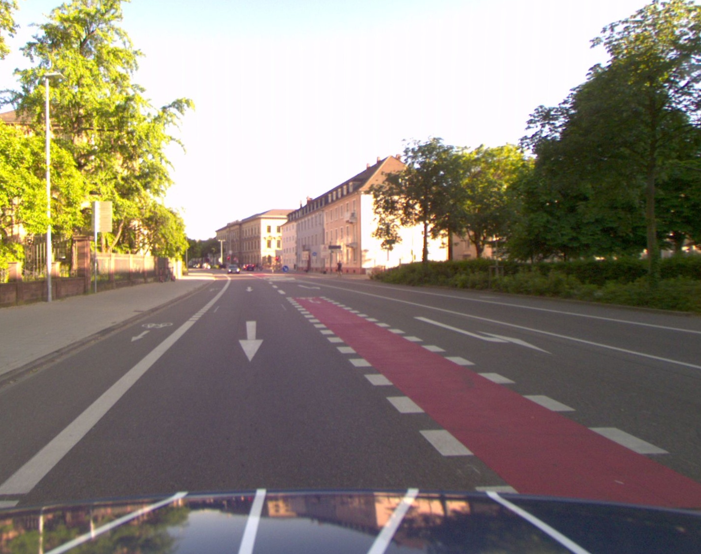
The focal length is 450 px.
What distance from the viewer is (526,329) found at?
11.8 m

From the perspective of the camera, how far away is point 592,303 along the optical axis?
60.8 feet

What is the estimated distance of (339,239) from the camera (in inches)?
2826

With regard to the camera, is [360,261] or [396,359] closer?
[396,359]

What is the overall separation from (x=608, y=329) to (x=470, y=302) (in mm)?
7118

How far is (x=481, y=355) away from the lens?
833 cm

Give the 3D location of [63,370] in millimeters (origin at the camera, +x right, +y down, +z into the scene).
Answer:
(-4625, 1513, 6489)

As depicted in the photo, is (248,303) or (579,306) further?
(579,306)

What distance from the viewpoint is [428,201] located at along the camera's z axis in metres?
33.4

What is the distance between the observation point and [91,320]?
1154 cm

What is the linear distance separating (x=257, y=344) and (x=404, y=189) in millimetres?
28248

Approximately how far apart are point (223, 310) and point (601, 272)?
20.5 meters

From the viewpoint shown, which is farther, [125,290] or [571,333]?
[125,290]

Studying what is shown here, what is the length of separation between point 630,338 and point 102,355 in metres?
10.8

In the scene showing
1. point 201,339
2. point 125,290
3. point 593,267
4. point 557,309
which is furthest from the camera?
point 593,267

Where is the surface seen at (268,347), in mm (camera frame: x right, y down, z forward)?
(-1676, 1362, 8574)

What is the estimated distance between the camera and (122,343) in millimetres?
8740

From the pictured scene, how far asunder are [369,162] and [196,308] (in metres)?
61.8

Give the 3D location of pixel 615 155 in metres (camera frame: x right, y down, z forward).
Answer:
(8.31, -4.00, 16.63)

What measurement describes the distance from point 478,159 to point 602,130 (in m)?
33.3

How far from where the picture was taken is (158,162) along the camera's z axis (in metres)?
27.4

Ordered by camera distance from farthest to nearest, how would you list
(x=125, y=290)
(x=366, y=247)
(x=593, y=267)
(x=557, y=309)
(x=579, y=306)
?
1. (x=366, y=247)
2. (x=593, y=267)
3. (x=125, y=290)
4. (x=579, y=306)
5. (x=557, y=309)

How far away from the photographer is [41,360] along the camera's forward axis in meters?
6.77
